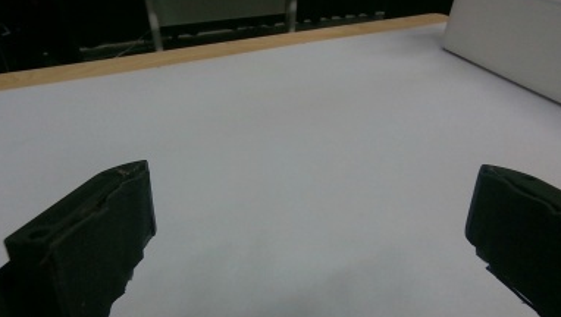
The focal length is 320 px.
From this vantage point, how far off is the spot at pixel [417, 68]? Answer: 40.5 centimeters
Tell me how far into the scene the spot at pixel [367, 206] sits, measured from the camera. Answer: 22.2 centimeters
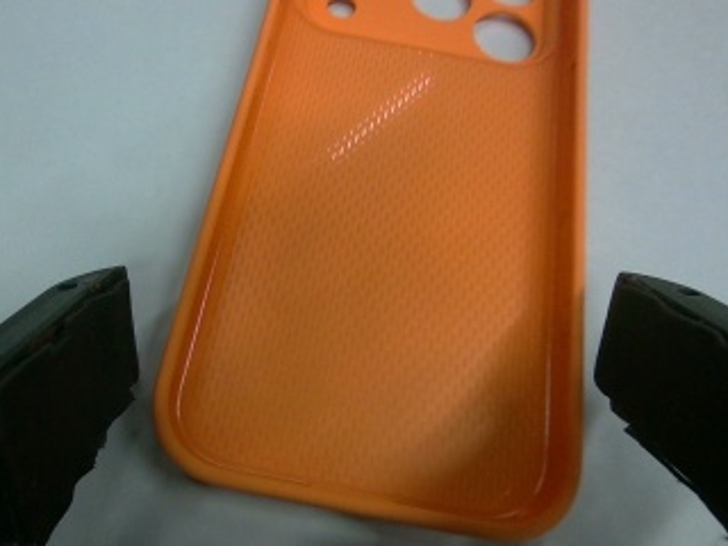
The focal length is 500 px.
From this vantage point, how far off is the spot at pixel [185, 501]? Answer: 8.6 centimeters
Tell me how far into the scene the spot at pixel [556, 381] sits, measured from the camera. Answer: 10.1 centimeters
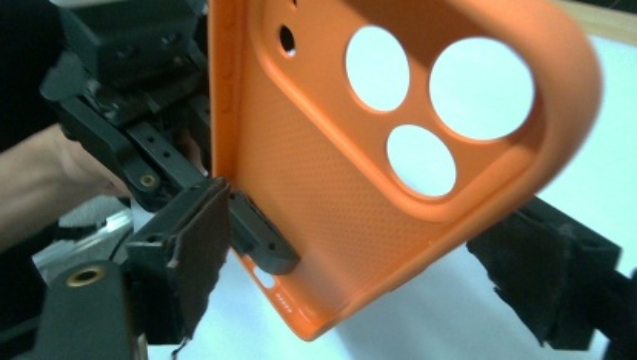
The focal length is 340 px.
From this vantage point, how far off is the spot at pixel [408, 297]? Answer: 21.3 centimeters
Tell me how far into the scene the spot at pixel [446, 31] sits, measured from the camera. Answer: 5.8 centimeters
